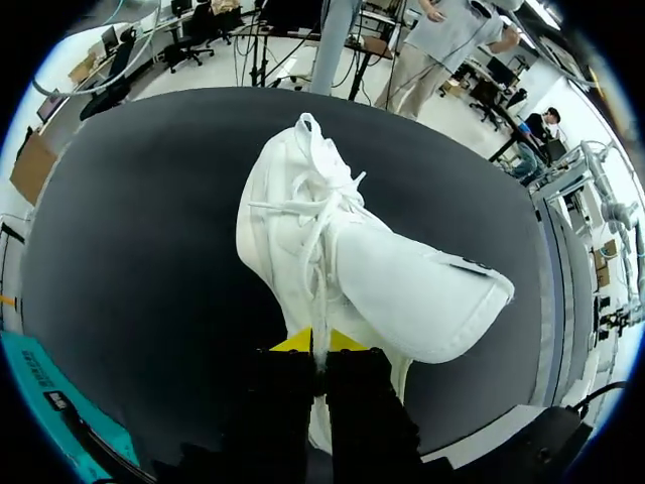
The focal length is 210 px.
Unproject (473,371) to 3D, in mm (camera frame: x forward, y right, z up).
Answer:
(239, 253, -206)

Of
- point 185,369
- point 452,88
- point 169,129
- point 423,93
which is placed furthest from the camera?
point 452,88

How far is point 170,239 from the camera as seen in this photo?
0.753 feet

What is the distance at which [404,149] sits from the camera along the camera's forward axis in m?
0.359

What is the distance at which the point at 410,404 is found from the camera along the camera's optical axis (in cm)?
21.2

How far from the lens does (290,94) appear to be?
1.187ft

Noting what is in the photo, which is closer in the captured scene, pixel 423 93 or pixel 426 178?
pixel 426 178

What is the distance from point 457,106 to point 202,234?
3704mm

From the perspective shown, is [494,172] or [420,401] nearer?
[420,401]

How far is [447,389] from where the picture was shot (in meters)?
0.225

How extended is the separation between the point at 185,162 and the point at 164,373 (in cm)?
30.5

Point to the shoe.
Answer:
(333, 252)

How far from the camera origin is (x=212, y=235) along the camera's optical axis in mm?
242

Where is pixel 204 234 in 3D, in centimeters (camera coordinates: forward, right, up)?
(24.0, -14.7, 1.6)

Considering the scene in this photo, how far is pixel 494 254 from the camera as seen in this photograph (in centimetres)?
32.5

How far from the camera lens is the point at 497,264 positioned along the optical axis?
0.319 meters

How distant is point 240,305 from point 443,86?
4.005 meters

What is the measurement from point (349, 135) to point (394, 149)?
89 mm
